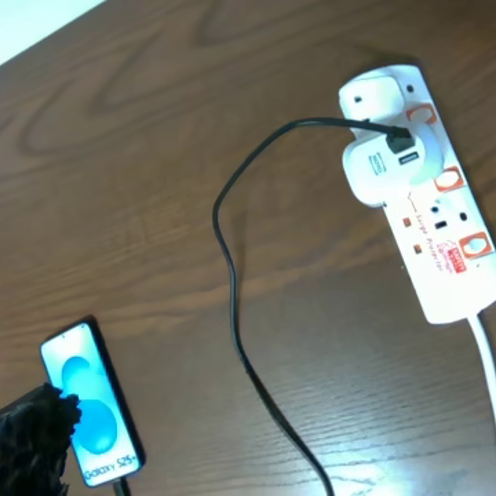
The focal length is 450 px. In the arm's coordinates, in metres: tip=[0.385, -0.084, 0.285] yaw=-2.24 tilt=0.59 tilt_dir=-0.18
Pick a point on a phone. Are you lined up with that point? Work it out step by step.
Phone: pixel (106, 445)
Going straight down, the gripper lands at: (381, 317)
Offset right in the image ≈ -0.272 m
Offset up in the image ≈ -0.136 m
Image right, in the arm's axes = (cos(yaw), sin(yaw)) = (cos(-2.24), sin(-2.24)) = (-0.620, -0.784)
Image up, in the arm's axes = (-sin(yaw), cos(yaw)) = (0.784, -0.620)
Move = offset right · image right + offset up · image up = -0.272 · (-0.620, -0.784) + (-0.136) · (0.784, -0.620) = (0.062, 0.298) m
New position = tip + move = (0.385, -0.084) + (0.062, 0.298) = (0.447, 0.214) m
Length of the move = √(0.062² + 0.298²) = 0.304 m
Lined up (within 0.02 m)? 0.304 ≥ 0.02, so no
